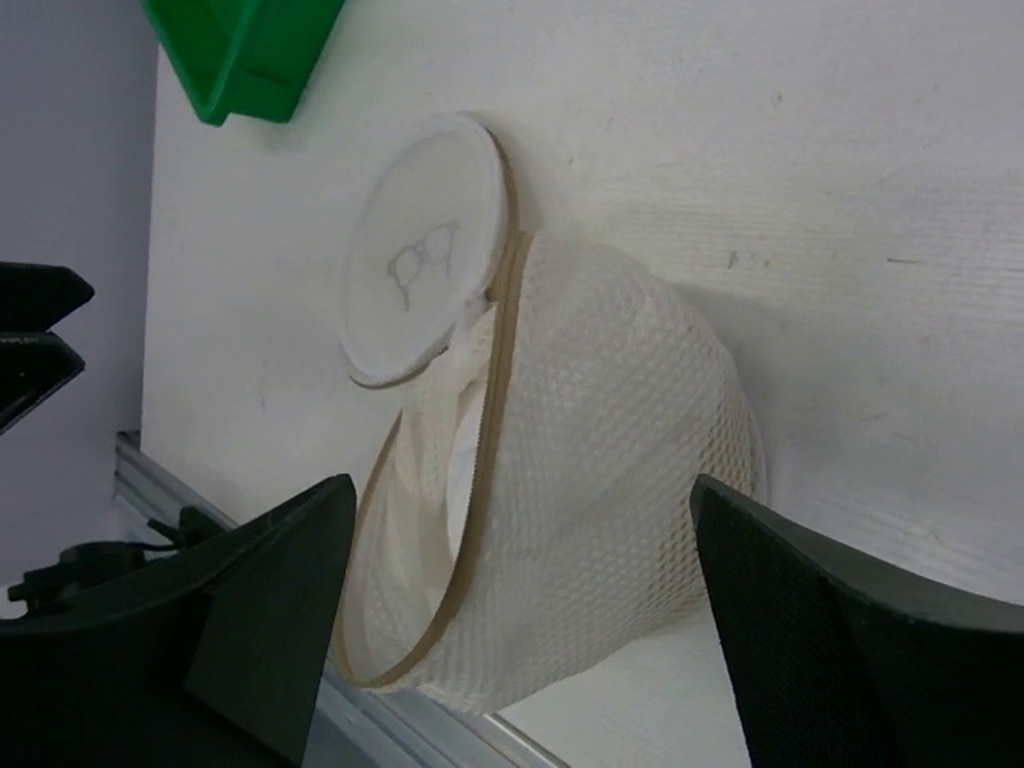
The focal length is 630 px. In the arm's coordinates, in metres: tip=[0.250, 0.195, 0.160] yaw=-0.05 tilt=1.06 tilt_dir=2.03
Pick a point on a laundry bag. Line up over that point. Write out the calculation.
Laundry bag: pixel (524, 544)
Where the gripper would land: (663, 447)
Gap right in the picture ≈ -0.024 m
Gap up in the picture ≈ -0.027 m
Picture right, in the arm's axes = (cos(yaw), sin(yaw)) = (cos(-0.05), sin(-0.05)) = (0.999, -0.050)
Picture up, in the arm's axes = (-sin(yaw), cos(yaw)) = (0.050, 0.999)
Move = gap right × picture right + gap up × picture up = -0.024 × (0.999, -0.050) + (-0.027) × (0.050, 0.999) = (-0.025, -0.026) m
Target = tip + move = (0.250, 0.195) + (-0.025, -0.026) = (0.225, 0.169) m
Length of the move = √((-0.025)² + (-0.026)²) = 0.036 m
Lined up already (within 0.02 m)? 0.036 ≥ 0.02, so no
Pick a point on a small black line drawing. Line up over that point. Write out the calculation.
Small black line drawing: pixel (428, 252)
Where the gripper would land: (663, 447)
Gap right in the picture ≈ -0.199 m
Gap up in the picture ≈ 0.101 m
Picture right, in the arm's axes = (cos(yaw), sin(yaw)) = (cos(-0.05), sin(-0.05)) = (0.999, -0.050)
Picture up, in the arm's axes = (-sin(yaw), cos(yaw)) = (0.050, 0.999)
Move = gap right × picture right + gap up × picture up = -0.199 × (0.999, -0.050) + 0.101 × (0.050, 0.999) = (-0.194, 0.111) m
Target = tip + move = (0.250, 0.195) + (-0.194, 0.111) = (0.056, 0.306) m
Length of the move = √((-0.194)² + 0.111²) = 0.224 m
Lined up already (within 0.02 m)? 0.224 ≥ 0.02, so no
